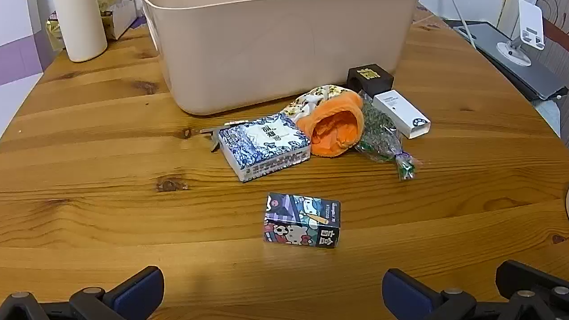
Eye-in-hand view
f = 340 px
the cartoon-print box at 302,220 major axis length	0.050 m
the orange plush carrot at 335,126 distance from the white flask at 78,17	0.385 m
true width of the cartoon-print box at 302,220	0.034 m
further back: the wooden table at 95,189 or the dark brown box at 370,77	the dark brown box
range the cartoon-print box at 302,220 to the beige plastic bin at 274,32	0.164 m
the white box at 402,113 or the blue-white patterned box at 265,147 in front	the blue-white patterned box
